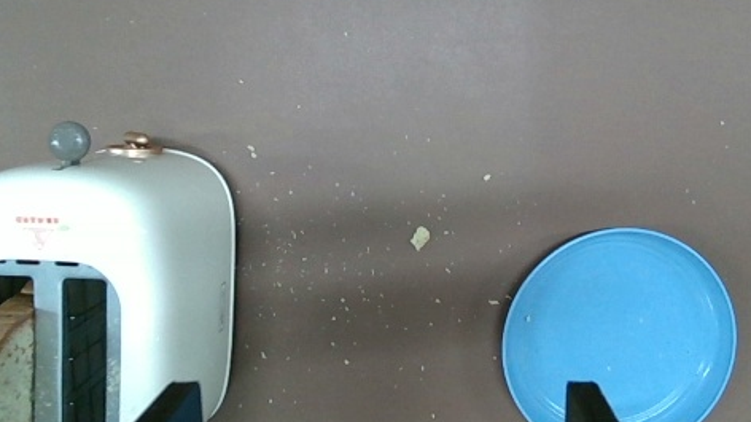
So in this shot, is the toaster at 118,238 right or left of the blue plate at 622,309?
left
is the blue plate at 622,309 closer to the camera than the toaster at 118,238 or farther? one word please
farther
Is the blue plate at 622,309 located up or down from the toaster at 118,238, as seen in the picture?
down
